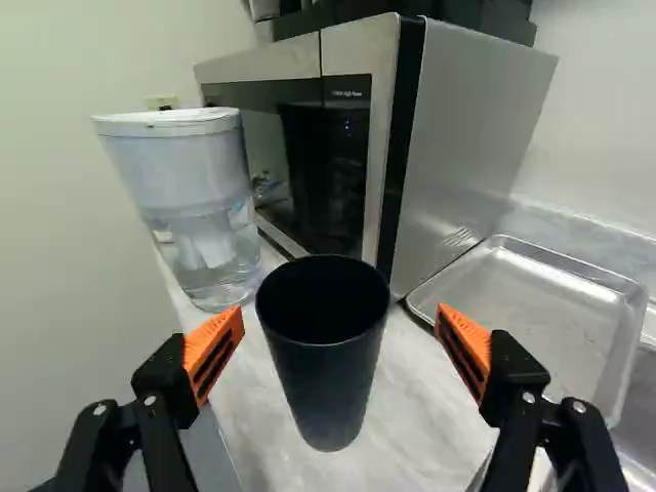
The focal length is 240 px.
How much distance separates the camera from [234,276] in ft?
1.164

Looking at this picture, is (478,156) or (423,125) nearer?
(423,125)

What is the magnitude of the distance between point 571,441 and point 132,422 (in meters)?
0.181

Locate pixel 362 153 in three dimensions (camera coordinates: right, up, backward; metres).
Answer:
(0.022, 0.094, -0.218)

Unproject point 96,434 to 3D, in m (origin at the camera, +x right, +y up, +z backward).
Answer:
(-0.092, -0.067, -0.089)

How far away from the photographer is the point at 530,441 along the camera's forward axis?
0.087 m

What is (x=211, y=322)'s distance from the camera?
15.1 centimetres

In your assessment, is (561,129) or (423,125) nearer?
(423,125)

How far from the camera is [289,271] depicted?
188 mm

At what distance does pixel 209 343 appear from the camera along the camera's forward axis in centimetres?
13.4

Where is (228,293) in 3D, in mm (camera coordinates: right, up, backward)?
(-161, -53, -358)

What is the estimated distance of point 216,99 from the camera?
43.6 centimetres

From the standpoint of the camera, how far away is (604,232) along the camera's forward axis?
403 millimetres

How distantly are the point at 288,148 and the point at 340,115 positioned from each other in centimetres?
11.2

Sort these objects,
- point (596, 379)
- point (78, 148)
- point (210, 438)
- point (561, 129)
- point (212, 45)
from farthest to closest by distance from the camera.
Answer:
point (210, 438), point (212, 45), point (78, 148), point (561, 129), point (596, 379)

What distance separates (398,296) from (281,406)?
192 mm

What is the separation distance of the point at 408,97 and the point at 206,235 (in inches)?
10.31

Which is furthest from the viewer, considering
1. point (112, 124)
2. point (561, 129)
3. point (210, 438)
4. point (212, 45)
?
point (210, 438)

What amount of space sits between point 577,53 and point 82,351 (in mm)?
1325

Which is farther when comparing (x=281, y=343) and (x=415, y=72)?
(x=415, y=72)

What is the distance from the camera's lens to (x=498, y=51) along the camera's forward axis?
23.6 cm

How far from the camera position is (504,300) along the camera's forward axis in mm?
375

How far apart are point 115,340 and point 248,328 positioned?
0.712m
